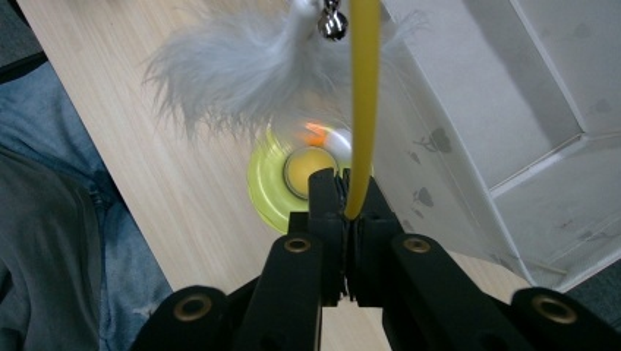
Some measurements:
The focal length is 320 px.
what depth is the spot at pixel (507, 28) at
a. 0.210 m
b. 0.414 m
b.
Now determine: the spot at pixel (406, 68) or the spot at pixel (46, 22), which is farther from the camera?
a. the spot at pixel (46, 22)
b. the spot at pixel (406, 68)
a.
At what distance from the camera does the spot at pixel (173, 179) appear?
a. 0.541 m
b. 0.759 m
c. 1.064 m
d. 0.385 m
d.
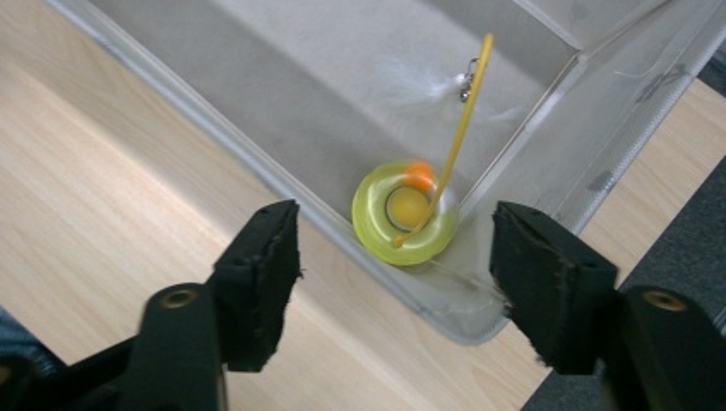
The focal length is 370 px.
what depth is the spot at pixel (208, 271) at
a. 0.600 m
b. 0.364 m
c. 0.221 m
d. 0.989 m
b.
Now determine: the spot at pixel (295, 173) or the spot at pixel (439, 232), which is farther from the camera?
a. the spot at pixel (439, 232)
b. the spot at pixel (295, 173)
b.
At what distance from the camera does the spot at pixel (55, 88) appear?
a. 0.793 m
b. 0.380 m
b.
